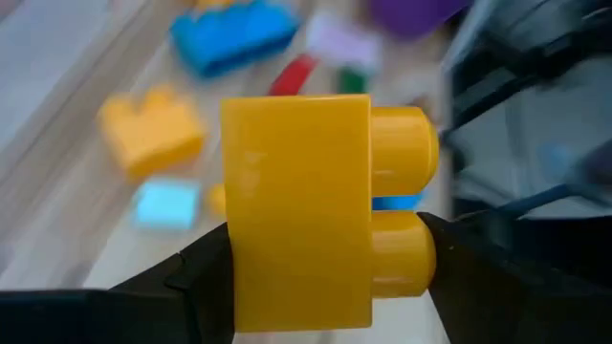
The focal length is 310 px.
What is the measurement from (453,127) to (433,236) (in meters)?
0.41

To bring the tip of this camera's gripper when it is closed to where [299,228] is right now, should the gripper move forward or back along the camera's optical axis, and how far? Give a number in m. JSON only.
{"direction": "back", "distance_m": 0.027}

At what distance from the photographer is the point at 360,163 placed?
0.08 m

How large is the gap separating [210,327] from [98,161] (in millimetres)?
224

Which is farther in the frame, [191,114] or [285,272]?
[191,114]

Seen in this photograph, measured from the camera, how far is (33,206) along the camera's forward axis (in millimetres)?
210

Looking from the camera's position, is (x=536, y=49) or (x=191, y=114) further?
(x=536, y=49)

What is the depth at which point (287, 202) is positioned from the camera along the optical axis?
0.08m

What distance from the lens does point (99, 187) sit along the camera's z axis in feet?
0.76

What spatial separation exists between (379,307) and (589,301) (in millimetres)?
269

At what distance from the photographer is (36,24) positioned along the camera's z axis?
0.849ft

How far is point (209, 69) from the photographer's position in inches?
11.56

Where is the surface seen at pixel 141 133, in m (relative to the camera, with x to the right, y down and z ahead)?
(-0.125, -0.031, 0.230)

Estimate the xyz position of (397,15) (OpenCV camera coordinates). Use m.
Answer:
(0.126, -0.224, 0.433)

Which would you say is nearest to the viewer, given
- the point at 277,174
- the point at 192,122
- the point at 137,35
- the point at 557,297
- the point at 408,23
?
the point at 557,297

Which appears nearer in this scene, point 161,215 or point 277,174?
point 277,174

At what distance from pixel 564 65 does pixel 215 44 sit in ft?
2.14

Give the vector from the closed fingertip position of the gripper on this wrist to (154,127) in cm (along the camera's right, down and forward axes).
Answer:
(-12.8, -5.5, 12.7)

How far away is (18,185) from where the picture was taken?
211 millimetres

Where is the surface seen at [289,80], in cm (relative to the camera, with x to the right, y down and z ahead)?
(-1.9, -9.5, 31.1)

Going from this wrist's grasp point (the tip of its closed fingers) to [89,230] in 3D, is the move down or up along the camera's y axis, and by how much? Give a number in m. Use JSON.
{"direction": "down", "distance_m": 0.021}

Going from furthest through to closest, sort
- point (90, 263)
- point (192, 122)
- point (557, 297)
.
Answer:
point (192, 122) → point (90, 263) → point (557, 297)

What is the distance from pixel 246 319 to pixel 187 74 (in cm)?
27.6

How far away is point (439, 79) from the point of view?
0.49 m

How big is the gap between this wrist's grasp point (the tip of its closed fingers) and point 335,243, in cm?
2.6

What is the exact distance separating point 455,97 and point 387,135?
18.48 inches

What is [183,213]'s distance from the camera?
236 millimetres
